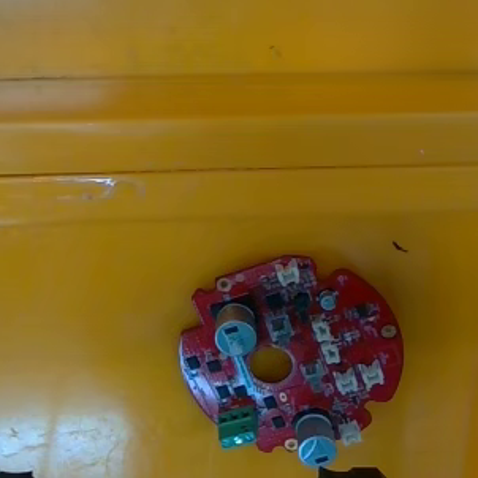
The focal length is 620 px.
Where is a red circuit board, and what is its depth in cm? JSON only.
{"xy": [339, 344], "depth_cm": 25.5}
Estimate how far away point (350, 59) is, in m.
0.23
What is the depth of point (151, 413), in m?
0.28
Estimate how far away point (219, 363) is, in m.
0.26
